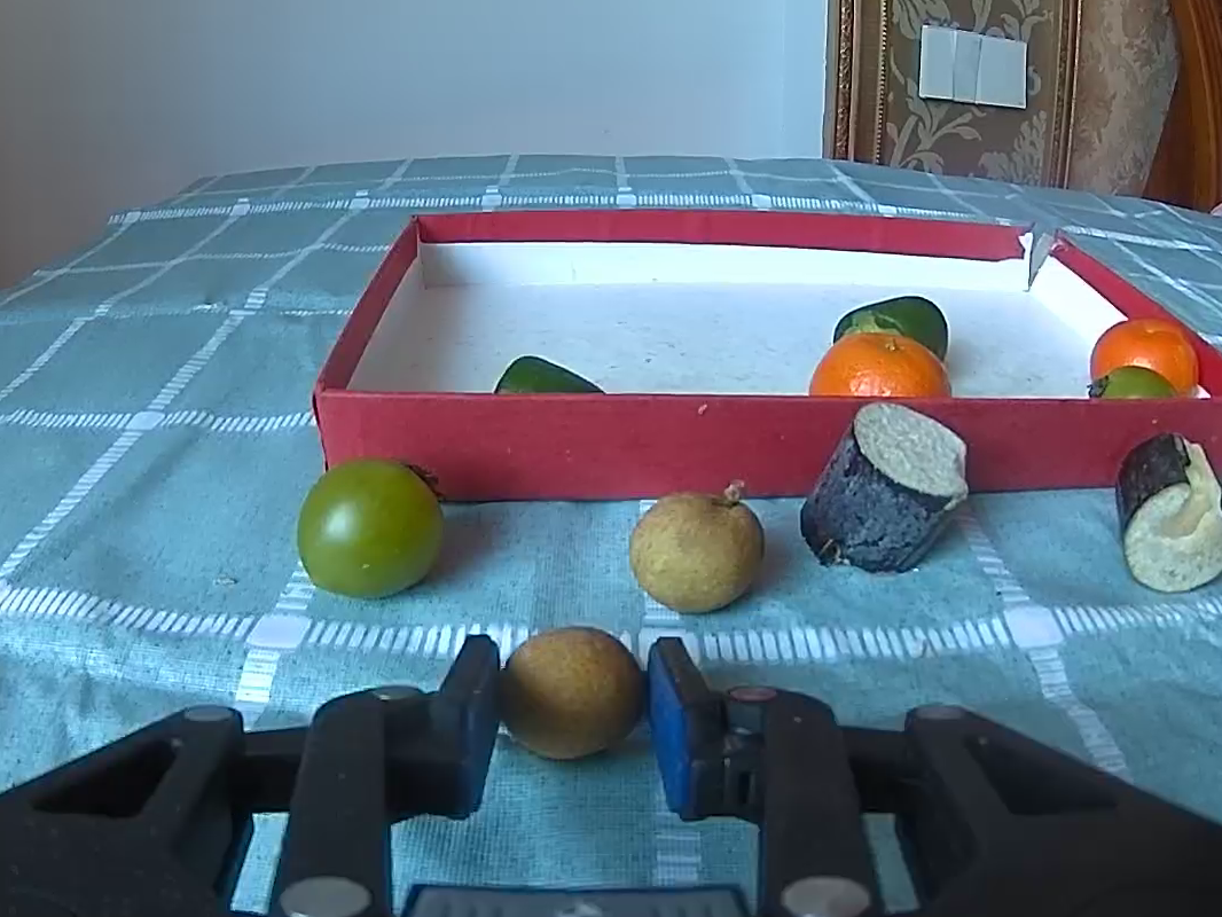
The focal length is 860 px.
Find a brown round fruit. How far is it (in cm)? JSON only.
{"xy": [573, 691], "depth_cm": 13.5}
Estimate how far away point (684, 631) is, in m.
0.190
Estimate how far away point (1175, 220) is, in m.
0.605
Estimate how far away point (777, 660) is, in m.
0.181
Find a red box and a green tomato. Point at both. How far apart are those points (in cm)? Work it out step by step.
Red box: pixel (649, 303), depth ≈ 36.2 cm
Green tomato: pixel (369, 525), depth ≈ 18.7 cm
Difference in the image plane ≈ 11.1 cm
Depth difference = 36.2 - 18.7 = 17.5 cm
Total distance = sqrt(difference in the image plane^2 + depth difference^2) = sqrt(11.1^2 + 17.5^2) = 20.7 cm
